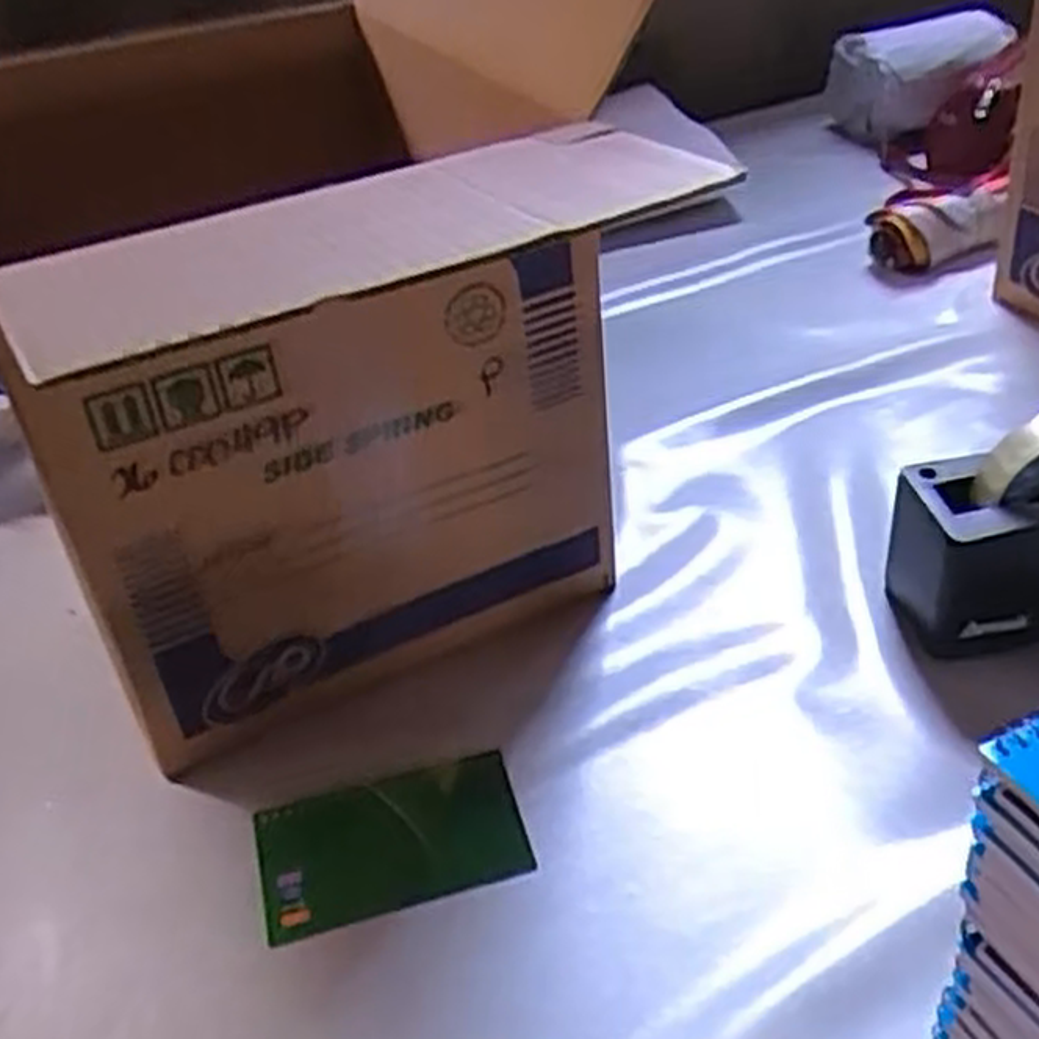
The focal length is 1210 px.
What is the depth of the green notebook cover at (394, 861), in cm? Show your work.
Edge pixels: (260, 880), (518, 804)
Physical size ≈ 13.4 cm
Size in pixels = √((518 - 260)² + (880 - 804)²) = 269 px
Depth = focal length × physical size / size in pixels = 1210 × 13.4 / 269 = 60.3 cm
